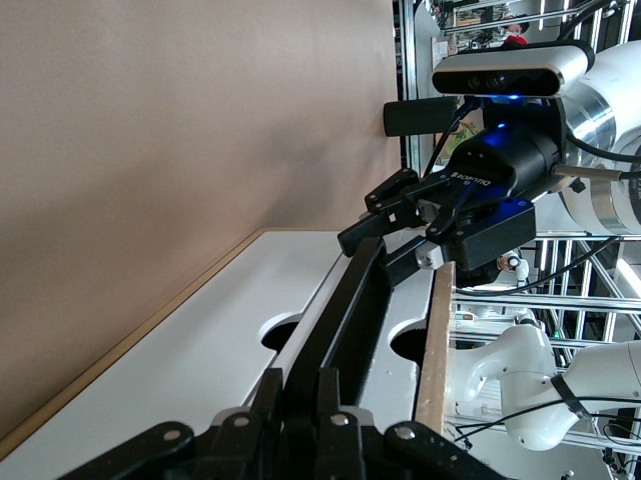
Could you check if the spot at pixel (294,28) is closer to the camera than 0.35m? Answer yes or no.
No
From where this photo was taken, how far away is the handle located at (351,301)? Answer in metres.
0.200
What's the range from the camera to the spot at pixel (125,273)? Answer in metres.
0.276
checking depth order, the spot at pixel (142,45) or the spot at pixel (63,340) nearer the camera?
spot at pixel (63,340)
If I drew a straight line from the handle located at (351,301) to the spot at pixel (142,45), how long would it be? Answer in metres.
0.239
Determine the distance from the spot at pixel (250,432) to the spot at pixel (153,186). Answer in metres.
0.238
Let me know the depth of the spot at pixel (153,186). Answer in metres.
0.298
